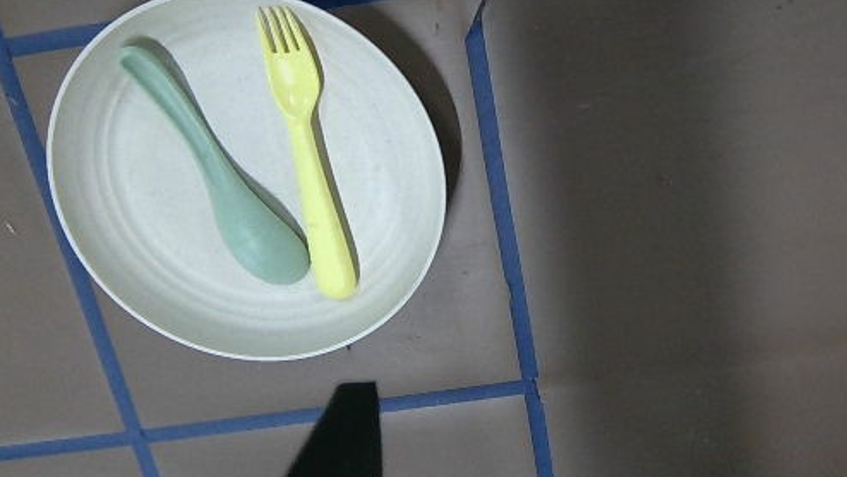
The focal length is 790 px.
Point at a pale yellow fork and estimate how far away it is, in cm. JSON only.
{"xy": [307, 150], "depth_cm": 41.7}
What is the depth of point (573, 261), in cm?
45.1
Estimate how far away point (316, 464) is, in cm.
11.8
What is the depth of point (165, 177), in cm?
43.1
